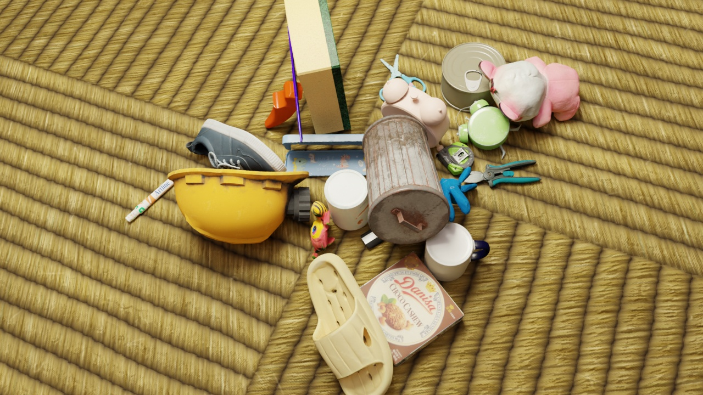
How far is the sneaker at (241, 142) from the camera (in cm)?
101.6
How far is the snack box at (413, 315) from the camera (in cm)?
88.2
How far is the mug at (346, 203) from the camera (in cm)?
94.4
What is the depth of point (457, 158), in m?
0.978
